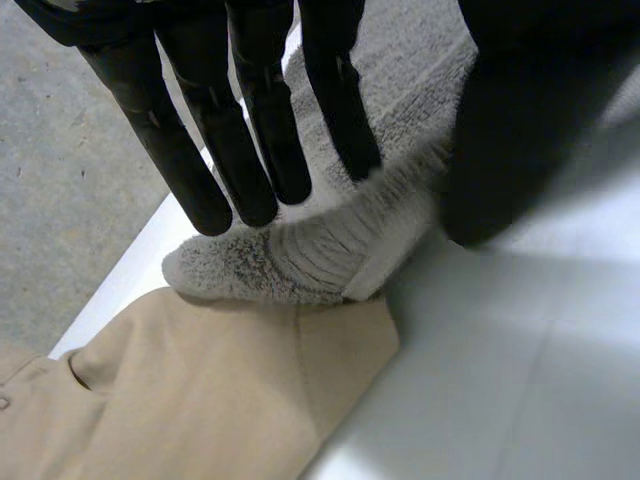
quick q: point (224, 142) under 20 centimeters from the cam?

Yes

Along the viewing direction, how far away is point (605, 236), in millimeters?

Approximately 120 millimeters.

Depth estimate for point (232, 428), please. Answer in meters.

0.131 meters.

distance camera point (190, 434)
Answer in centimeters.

Maybe 13.8 centimeters.

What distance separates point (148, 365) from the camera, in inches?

6.7 inches, roughly.

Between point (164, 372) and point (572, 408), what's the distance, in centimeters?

~14.5 centimeters

